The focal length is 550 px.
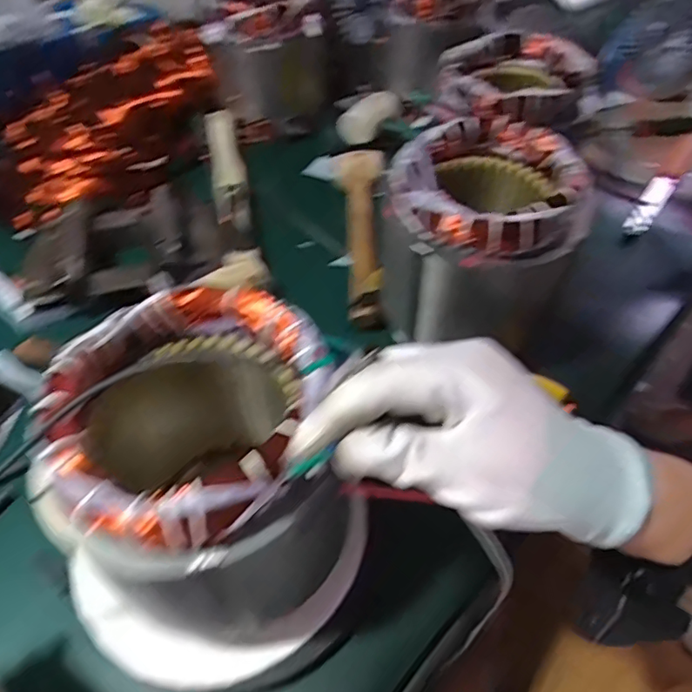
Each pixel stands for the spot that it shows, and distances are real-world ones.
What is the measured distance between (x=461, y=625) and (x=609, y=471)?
7.04 inches

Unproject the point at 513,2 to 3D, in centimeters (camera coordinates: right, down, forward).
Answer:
(26.6, -54.4, 87.5)

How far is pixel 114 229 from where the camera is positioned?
59.6cm

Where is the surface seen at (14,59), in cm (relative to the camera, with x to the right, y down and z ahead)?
(-45.8, -39.5, 76.1)

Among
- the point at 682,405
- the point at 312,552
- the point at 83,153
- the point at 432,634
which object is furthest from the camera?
the point at 682,405

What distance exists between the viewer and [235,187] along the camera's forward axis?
2.152ft

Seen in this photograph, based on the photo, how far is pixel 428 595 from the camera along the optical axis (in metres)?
0.36

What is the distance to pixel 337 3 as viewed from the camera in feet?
3.41

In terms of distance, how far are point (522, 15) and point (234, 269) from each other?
2.069 feet

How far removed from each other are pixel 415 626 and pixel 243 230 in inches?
16.48

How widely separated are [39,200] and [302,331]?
0.51 metres

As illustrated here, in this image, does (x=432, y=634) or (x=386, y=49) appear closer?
(x=432, y=634)

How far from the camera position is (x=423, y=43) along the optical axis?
2.670 feet

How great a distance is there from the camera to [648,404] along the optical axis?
1.29 m

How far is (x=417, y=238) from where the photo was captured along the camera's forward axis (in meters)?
0.41

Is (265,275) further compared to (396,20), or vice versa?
(396,20)

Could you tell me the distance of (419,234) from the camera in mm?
403

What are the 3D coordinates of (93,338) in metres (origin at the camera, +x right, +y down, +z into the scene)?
(-0.131, -0.004, 0.286)

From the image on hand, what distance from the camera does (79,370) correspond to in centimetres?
27.5

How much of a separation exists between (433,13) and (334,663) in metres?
0.80

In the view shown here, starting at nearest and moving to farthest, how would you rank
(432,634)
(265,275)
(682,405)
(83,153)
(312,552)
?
(312,552) < (432,634) < (265,275) < (83,153) < (682,405)

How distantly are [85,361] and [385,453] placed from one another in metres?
0.16

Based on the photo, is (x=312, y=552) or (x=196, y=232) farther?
(x=196, y=232)
